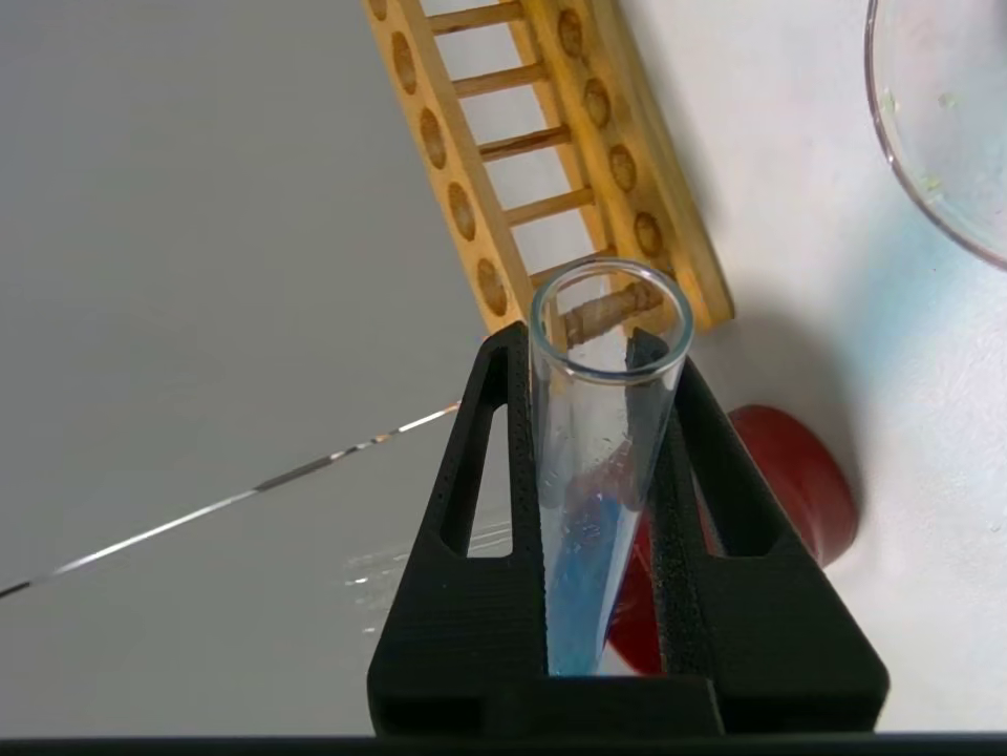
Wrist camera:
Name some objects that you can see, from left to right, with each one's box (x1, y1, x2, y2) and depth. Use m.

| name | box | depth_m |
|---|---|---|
| wooden test tube rack | [363, 0, 733, 333] | 0.274 |
| red cup | [607, 405, 858, 674] | 0.239 |

